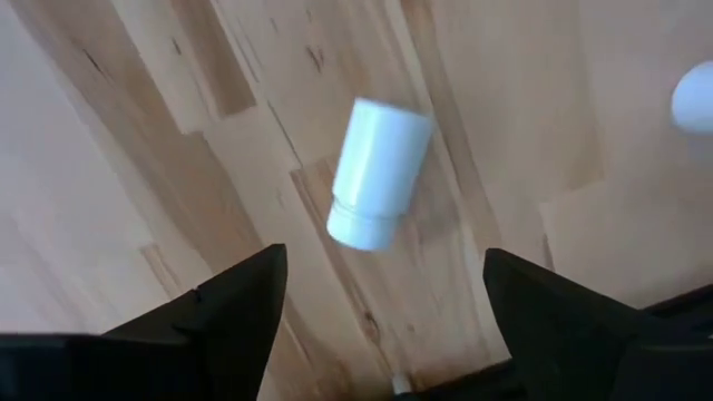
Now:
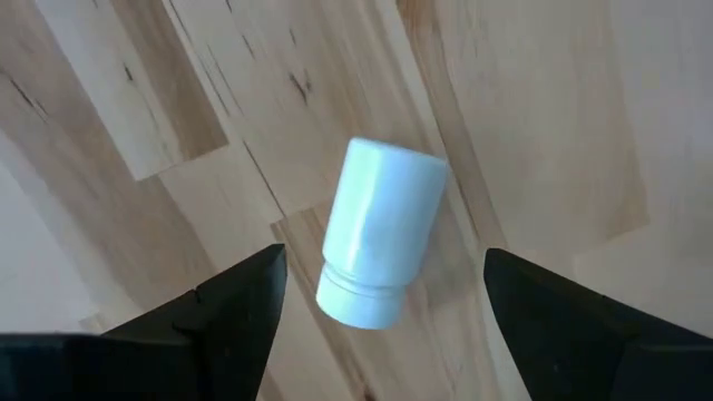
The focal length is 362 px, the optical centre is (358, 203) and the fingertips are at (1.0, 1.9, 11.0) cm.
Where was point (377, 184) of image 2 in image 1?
[375, 136]
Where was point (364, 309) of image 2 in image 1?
[363, 233]
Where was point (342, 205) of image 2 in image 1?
[349, 153]
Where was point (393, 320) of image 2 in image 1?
[387, 243]
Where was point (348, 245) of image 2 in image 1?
[352, 186]
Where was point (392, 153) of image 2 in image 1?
[388, 113]
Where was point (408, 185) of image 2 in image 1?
[400, 138]
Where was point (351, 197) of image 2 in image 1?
[356, 146]
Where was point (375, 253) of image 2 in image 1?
[373, 192]
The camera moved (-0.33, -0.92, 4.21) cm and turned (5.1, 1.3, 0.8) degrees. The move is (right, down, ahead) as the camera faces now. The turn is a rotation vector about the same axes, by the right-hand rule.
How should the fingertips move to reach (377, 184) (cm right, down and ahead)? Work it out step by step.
In image 1: (375, 136)
Lens distortion: small
With the camera's turn undone = (375, 136) rotated by (-5.1, -1.3, -0.8) degrees = (366, 169)
Disparity in y = 169 - 184 = -15 px
Pixels from centre = 169 - 203 = -34 px
Depth = (focal length * move down - pixels from centre * move ahead) / disparity = (362 * (-0.92) - (-34) * 4.21) / (-15) = (-333.04 - (-143.14)) / (-15) = -189.9 / (-15) = 12.7 cm
Right of the camera = (x - centre x) * depth / focal length = (377 - 358) * 12.7 / 362 = 0.7 cm
Down from the camera = (y - centre y) * depth / focal length = (184 - 203) * 12.7 / 362 = -0.7 cm
Offset = (right, down, depth) - fingertips = (0.7, -0.7, 12.7) - (1.0, 1.9, 11.0) = (-0.3, -2.6, 1.7) cm
Would closing now pinch that exact spot? no
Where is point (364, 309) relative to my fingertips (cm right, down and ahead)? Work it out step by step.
In image 1: (363, 233)
Lens distortion: small
With the camera's turn undone = (363, 233) rotated by (-5.1, -1.3, -0.8) degrees = (355, 266)
Disparity in y = 266 - 309 = -43 px
Pixels from centre = 266 - 203 = 63 px
Depth = (focal length * move down - pixels from centre * move ahead) / disparity = (362 * (-0.92) - 63 * 4.21) / (-43) = (-333.04 - 265.23) / (-43) = -598.27 / (-43) = 13.9 cm
Right of the camera = (x - centre x) * depth / focal length = (364 - 358) * 13.9 / 362 = 0.2 cm
Down from the camera = (y - centre y) * depth / focal length = (309 - 203) * 13.9 / 362 = 4.1 cm
Offset = (right, down, depth) - fingertips = (0.2, 4.1, 13.9) - (1.0, 1.9, 11.0) = (-0.8, 2.2, 2.9) cm
Would closing now pinch that exact spot? no
